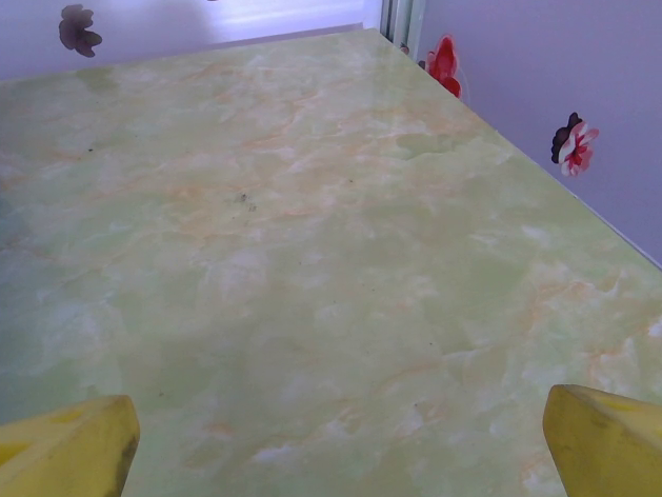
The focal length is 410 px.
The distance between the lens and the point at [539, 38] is 0.315 metres.
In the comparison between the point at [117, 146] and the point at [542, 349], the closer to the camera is the point at [542, 349].
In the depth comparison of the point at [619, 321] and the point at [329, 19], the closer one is the point at [619, 321].
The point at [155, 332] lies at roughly 0.181 metres from the camera.
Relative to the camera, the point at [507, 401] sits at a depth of 0.161 metres.
